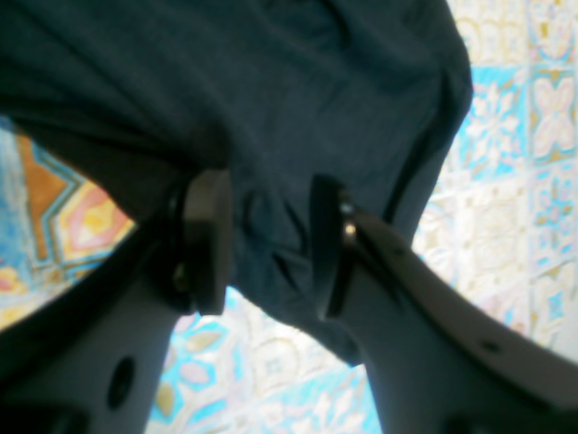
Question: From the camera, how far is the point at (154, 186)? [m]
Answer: 0.148 m.

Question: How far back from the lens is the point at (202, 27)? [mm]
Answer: 156 mm.

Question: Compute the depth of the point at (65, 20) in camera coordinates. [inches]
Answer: 4.8 in.

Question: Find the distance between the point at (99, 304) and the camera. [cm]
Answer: 6.0 cm.

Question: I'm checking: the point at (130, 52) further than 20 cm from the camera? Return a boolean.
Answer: False

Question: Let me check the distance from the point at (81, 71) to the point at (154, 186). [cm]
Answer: 5.2 cm.

